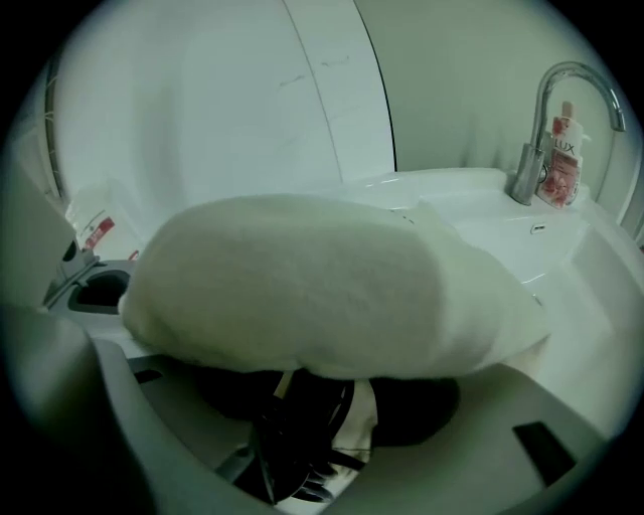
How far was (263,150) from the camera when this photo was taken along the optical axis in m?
0.235

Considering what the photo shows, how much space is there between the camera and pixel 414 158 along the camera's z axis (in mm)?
255

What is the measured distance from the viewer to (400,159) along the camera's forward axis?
0.264 meters

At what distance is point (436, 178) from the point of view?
0.208m

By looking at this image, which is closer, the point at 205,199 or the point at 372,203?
the point at 372,203

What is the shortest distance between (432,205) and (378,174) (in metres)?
0.105

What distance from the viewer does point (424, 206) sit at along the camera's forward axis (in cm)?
22.1

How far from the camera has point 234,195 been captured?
31.0 cm

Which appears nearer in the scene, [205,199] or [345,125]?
[345,125]

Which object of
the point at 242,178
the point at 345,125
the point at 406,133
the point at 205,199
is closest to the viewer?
the point at 345,125

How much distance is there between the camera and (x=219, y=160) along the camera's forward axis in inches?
9.92

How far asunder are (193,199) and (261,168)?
0.247m

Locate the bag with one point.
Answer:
[331,286]

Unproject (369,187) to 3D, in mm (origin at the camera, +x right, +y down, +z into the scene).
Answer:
(76, -118, 236)

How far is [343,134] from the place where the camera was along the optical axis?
20.3 centimetres

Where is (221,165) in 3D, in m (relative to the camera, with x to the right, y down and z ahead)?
(-0.219, -0.198, 0.260)

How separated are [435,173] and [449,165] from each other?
3.97 inches

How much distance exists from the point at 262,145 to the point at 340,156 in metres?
0.145
